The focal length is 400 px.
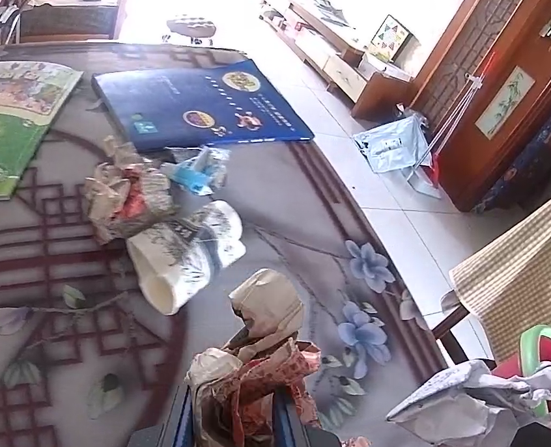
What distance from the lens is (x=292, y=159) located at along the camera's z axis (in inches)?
19.60

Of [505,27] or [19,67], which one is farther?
[505,27]

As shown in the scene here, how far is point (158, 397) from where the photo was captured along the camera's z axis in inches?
9.44

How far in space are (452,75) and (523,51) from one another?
0.527m

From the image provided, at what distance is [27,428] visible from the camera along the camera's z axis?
0.189 metres

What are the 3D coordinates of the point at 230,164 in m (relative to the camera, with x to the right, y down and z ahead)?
(-0.049, -0.067, 0.444)

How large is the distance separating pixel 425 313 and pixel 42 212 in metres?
1.556

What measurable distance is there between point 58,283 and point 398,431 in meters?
0.299

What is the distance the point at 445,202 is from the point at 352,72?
3.448ft

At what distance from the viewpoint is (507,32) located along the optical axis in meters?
1.851

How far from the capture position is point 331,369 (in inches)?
12.13

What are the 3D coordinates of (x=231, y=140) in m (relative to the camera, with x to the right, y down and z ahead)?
(-0.050, -0.099, 0.468)

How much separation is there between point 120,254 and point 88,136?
166 millimetres

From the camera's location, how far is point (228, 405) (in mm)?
104

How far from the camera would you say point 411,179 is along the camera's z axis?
2.264 m

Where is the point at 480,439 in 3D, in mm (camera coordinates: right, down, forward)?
(89, 84, 134)

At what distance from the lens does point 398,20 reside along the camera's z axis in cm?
265.4

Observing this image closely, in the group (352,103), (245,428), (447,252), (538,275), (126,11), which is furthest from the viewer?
(352,103)

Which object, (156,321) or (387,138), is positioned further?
(387,138)

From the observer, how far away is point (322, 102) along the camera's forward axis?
102.56 inches

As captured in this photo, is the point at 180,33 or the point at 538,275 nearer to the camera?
the point at 538,275

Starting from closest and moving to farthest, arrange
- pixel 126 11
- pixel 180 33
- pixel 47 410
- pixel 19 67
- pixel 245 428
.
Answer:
pixel 245 428, pixel 47 410, pixel 19 67, pixel 126 11, pixel 180 33

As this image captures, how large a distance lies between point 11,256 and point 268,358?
0.853 feet
